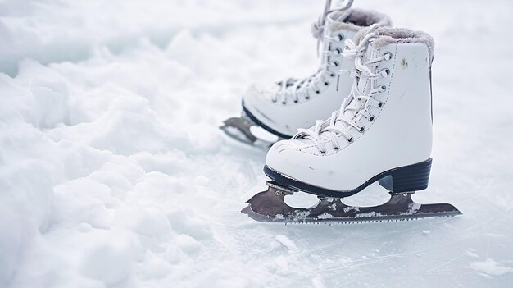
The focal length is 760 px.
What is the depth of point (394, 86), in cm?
94.1
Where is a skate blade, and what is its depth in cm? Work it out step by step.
Pixel: (339, 211)
Endpoints: (244, 208), (460, 212)
Apparent span = √((460 − 244)² + (212 − 208)²) = 216 px
Real span ≈ 27.5 cm
Depth = focal length × real span / apparent span = 760 × 27.5 / 216 = 96.8 cm
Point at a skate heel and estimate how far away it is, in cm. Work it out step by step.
Pixel: (407, 178)
Endpoints: (381, 185), (430, 171)
Apparent span = √((430 − 381)² + (185 − 171)²) = 51 px
Real span ≈ 6.6 cm
Depth = focal length × real span / apparent span = 760 × 6.6 / 51 = 98.4 cm
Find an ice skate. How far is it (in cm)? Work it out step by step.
Pixel: (362, 139)
Endpoints: (303, 221), (433, 42)
Apparent span = √((433 − 303)² + (221 − 42)²) = 221 px
Real span ≈ 27.5 cm
Depth = focal length × real span / apparent span = 760 × 27.5 / 221 = 94.6 cm
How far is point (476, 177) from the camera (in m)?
1.135
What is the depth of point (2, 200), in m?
0.808
